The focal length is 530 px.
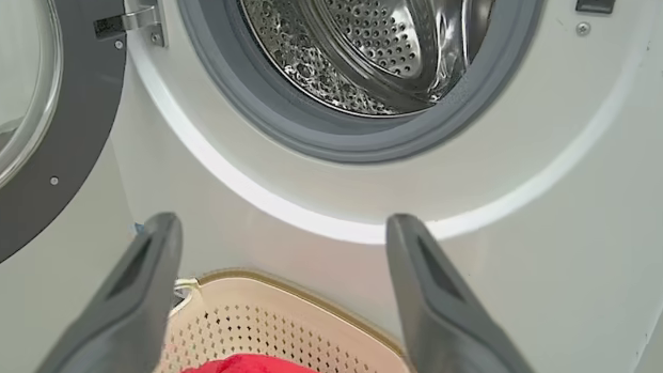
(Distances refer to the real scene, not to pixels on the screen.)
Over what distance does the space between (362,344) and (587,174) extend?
0.847 feet

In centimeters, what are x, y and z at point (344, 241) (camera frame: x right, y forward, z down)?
(1.0, 50.4, 5.2)

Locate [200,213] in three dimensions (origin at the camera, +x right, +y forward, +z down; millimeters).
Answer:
(-150, 588, 31)

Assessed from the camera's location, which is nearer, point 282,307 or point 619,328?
point 619,328

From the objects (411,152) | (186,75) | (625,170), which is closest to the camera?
(625,170)

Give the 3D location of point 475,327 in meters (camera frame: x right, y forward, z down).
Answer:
(0.020, 0.078, 0.020)

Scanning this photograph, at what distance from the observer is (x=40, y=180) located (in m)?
0.438

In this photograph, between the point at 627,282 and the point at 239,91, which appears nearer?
the point at 627,282

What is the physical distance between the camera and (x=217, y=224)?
583 millimetres

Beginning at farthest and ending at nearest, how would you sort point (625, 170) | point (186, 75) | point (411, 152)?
1. point (186, 75)
2. point (411, 152)
3. point (625, 170)

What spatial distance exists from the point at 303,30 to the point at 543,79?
0.475 metres

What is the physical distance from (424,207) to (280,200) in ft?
0.492

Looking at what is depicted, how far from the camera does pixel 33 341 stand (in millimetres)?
654

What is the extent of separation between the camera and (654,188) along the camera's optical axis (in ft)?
1.184

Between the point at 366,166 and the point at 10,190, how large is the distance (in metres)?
0.309

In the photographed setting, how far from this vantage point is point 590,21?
1.130 ft

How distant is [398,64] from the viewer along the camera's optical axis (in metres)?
0.793

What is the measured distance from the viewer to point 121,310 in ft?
0.244

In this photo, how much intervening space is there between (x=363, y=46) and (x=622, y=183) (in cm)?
50.5

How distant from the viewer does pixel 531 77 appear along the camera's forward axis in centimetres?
37.8

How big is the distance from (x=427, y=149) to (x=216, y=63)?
0.707ft

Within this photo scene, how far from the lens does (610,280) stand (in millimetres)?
405
